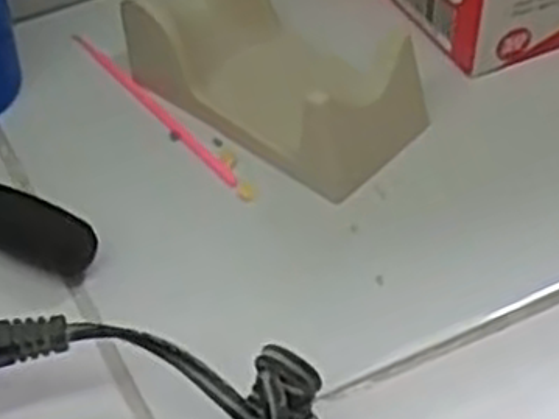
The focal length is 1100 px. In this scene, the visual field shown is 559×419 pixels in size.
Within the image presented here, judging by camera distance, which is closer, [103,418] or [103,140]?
[103,418]

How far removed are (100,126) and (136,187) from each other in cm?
3.0

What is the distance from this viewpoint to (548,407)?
284 mm

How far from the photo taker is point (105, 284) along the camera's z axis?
0.32 metres

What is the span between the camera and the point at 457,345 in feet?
0.99

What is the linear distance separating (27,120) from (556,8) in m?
0.18

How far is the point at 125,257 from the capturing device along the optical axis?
326 millimetres

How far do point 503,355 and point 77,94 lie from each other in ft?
0.55

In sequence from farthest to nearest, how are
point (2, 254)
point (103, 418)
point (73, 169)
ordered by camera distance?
1. point (73, 169)
2. point (2, 254)
3. point (103, 418)

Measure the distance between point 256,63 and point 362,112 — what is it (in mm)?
55

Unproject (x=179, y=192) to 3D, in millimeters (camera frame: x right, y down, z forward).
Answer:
(-31, -5, 343)

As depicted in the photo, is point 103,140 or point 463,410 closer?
point 463,410

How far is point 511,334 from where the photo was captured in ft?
0.99

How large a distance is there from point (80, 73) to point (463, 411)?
17.7 centimetres

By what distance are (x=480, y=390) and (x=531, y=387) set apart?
0.01 metres

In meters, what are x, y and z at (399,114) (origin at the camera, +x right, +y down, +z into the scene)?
(0.036, -0.029, 0.340)

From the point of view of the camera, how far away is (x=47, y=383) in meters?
0.29

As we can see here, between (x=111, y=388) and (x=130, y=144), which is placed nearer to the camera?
(x=111, y=388)

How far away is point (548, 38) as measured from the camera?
37.1cm

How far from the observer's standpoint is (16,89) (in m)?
0.37

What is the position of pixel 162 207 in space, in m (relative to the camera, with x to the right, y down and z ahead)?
(-0.036, 0.000, 0.339)

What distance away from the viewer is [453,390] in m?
0.29

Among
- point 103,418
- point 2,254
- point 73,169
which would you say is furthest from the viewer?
point 73,169
